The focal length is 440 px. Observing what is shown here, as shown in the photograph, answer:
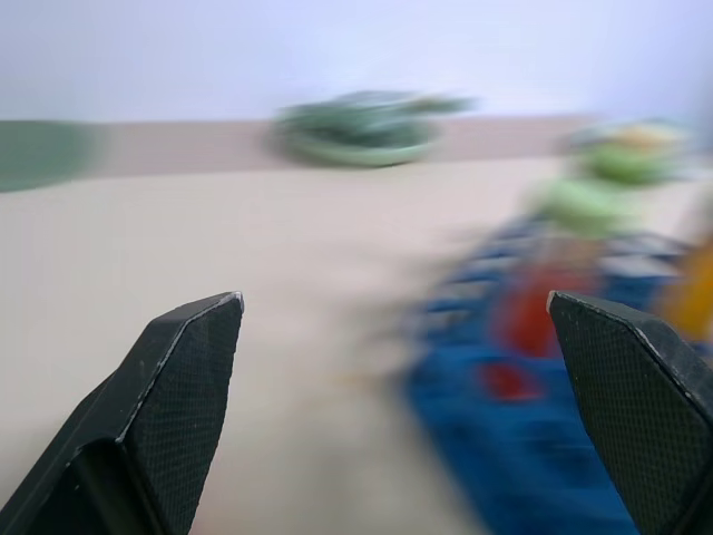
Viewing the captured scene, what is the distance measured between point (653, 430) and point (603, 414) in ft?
0.044

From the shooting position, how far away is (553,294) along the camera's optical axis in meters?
0.101

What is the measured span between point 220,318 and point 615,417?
0.075 m

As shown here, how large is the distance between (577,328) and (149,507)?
82 mm

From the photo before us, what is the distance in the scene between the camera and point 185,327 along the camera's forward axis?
2.84 inches

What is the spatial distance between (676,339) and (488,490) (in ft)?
0.415

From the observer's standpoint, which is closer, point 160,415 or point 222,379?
point 160,415

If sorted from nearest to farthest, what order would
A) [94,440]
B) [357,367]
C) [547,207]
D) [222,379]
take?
[94,440], [222,379], [547,207], [357,367]

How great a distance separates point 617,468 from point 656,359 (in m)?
0.023

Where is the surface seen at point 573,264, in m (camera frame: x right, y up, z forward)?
(0.086, 0.002, 0.174)

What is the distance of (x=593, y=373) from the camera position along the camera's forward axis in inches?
3.28

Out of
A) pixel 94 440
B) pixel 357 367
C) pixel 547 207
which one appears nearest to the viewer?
pixel 94 440

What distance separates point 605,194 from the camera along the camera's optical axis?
6.80 inches

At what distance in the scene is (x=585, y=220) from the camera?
0.160 metres

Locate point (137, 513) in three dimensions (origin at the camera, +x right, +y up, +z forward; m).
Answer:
(-0.030, -0.034, 0.060)

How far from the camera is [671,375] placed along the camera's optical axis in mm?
63

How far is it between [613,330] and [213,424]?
7.3 cm

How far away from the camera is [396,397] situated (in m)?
0.224

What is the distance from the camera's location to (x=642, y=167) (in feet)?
0.658

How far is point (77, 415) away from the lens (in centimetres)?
5.9

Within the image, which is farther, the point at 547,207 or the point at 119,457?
the point at 547,207

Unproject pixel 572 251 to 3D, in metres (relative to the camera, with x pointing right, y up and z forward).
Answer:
(0.083, 0.008, 0.169)
